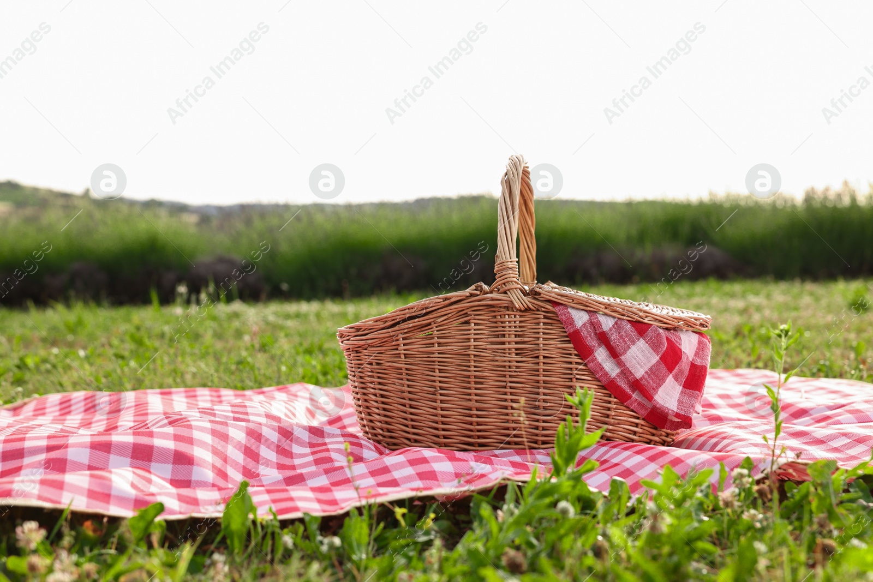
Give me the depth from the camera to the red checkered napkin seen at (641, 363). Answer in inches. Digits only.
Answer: 36.6
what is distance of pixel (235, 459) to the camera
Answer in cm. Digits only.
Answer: 93.3
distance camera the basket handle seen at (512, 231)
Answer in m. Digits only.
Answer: 0.917
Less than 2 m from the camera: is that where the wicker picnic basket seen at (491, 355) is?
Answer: yes
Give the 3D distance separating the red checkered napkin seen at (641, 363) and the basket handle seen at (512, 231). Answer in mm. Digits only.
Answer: 202
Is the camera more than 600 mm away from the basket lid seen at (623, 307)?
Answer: yes
